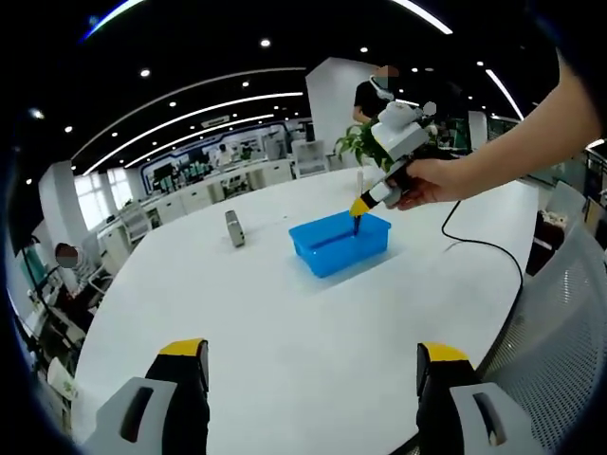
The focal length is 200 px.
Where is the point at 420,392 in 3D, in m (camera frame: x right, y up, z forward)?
(0.051, -0.070, 0.067)

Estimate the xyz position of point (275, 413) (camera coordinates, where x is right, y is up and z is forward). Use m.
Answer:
(-0.041, -0.170, 0.148)

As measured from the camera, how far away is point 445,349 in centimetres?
8.0

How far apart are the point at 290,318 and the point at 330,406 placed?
5.35 inches

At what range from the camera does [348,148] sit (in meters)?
0.694

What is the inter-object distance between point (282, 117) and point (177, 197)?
12.552 feet

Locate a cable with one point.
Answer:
(483, 243)

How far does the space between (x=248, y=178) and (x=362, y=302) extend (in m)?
4.576

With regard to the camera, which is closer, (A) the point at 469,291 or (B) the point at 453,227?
(A) the point at 469,291

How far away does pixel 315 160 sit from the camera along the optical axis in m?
2.709

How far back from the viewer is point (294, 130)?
4710mm

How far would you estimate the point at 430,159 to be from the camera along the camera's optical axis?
22.1 cm

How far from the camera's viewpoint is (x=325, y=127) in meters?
3.048

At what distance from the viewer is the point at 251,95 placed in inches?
139.42

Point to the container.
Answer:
[340,243]

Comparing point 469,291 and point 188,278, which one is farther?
point 188,278

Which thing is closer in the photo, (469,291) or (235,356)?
(235,356)

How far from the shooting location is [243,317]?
27.7 centimetres

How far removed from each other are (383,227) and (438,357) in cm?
31.8
